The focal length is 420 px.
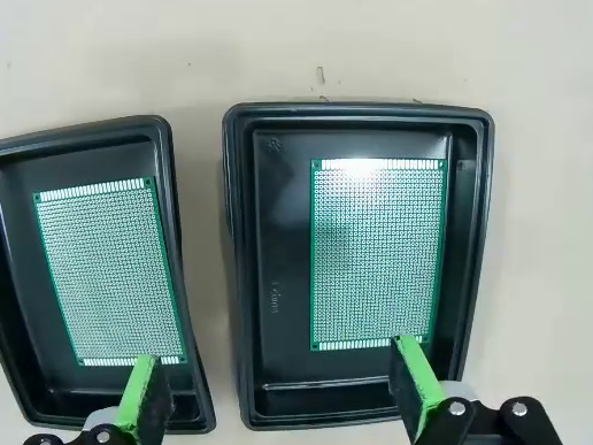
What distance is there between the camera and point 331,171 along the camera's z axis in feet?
0.742

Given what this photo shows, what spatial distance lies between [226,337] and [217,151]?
0.365 feet

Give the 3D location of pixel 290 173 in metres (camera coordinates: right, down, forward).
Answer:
(-0.003, -0.027, 0.224)

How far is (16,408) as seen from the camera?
24.6 cm

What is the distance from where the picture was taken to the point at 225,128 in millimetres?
187

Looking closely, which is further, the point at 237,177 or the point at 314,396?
the point at 314,396

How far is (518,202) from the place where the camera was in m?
0.241

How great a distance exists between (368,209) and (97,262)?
0.161m

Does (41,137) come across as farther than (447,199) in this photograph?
No

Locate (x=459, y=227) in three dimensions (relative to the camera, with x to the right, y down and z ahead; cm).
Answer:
(9.3, 0.2, 22.6)

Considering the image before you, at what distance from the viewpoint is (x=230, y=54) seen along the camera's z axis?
0.677ft

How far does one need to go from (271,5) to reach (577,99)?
207 millimetres

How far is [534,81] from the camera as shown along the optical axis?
222 mm

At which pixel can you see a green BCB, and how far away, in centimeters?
(377, 254), 24.0 centimeters

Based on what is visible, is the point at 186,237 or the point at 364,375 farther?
the point at 364,375

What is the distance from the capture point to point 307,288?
24.1 cm

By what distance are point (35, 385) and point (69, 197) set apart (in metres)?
0.136

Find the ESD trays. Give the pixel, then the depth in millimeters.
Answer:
(356, 122), 207 millimeters

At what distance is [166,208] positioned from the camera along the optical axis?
0.192 meters
